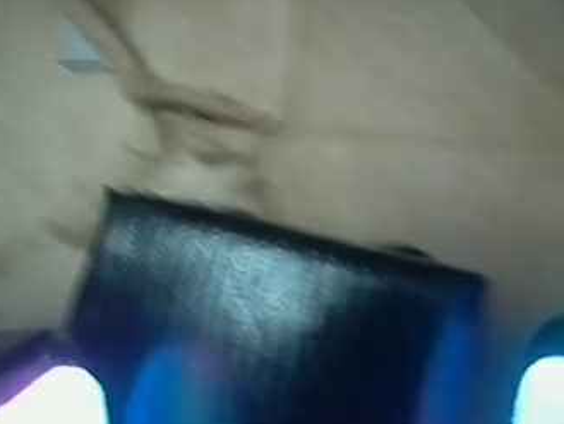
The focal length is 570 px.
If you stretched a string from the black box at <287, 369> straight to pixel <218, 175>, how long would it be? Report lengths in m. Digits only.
0.031
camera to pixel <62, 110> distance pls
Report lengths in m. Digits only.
0.091
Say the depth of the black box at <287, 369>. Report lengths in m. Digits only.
0.083
